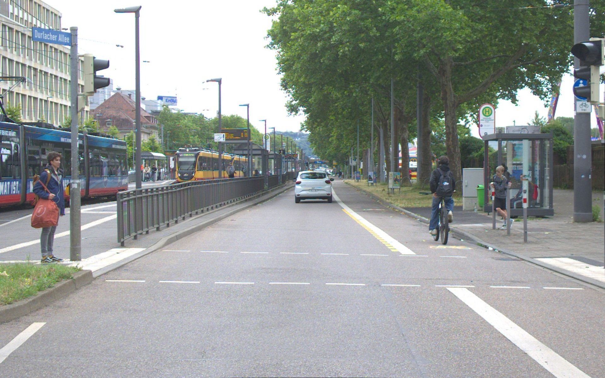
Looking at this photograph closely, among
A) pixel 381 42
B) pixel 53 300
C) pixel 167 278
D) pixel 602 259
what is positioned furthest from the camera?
pixel 381 42

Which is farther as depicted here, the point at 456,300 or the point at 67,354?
the point at 456,300

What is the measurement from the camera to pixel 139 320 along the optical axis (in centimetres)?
1047

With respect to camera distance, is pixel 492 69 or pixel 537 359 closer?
pixel 537 359

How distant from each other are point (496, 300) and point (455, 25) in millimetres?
29571

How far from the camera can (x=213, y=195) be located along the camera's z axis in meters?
32.1

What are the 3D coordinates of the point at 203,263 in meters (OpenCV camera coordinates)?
(-1.49, 1.19, 16.47)

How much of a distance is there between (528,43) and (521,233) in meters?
29.5

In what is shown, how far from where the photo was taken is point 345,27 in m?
43.6

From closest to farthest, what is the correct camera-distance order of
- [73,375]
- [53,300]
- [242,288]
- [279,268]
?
1. [73,375]
2. [53,300]
3. [242,288]
4. [279,268]

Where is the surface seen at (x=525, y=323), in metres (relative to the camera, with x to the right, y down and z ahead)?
(2.21, 1.35, 10.61)

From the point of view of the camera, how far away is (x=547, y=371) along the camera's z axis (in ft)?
26.6

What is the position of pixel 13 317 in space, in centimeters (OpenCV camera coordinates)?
(-268, 122, 1007)

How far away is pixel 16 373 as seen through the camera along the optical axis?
25.7 ft

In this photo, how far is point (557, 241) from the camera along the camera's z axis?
23.1 m

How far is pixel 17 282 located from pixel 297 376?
4.90 meters

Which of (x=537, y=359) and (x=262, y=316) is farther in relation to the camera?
(x=262, y=316)

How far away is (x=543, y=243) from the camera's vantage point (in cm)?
2235

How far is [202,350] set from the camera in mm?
8955

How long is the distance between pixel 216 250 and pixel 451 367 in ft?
36.9

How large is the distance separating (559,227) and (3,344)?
1964cm

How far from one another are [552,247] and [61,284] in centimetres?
1203

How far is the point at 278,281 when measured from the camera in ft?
46.5
